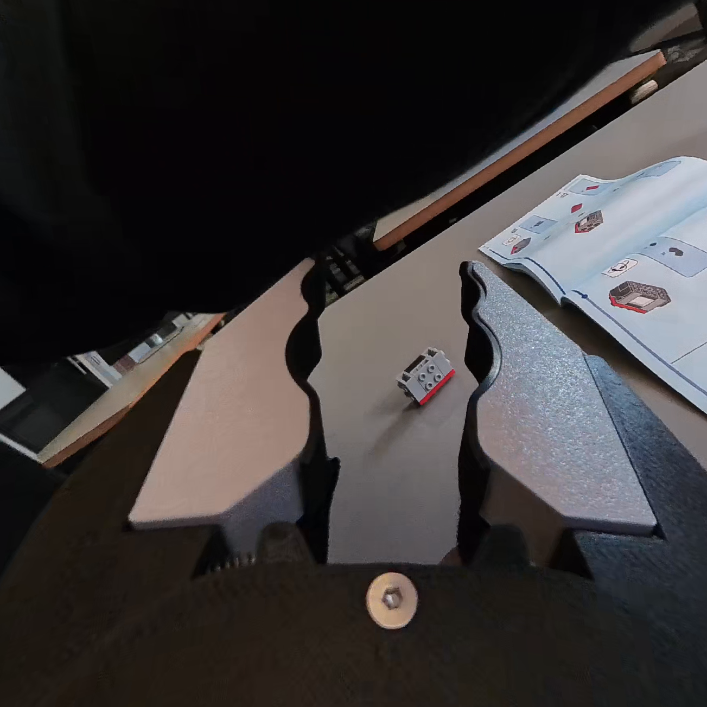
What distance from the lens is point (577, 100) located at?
0.900 meters

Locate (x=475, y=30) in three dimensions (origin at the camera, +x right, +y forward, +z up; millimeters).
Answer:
(20, 64, 54)

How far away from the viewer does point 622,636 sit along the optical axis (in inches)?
1.96

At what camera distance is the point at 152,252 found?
12.8 centimetres

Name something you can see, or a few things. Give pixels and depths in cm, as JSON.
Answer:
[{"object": "dark sleeve", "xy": [267, 33], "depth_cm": 7.5}, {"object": "small grey-and-red lego assembly", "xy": [425, 376], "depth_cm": 28.3}, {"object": "grey table", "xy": [397, 484], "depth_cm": 24.8}]

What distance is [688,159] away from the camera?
25.0cm

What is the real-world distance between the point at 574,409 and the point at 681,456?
0.69 inches

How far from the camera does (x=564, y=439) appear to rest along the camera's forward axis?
7.4 centimetres

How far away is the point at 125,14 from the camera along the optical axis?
8.6 cm

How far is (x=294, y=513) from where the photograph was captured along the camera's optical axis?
78 millimetres

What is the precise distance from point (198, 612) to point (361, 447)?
0.817 feet

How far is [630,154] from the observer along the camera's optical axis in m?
0.374

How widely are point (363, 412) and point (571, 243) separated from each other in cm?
18.9

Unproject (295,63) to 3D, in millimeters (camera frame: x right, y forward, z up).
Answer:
(-11, 77, 55)
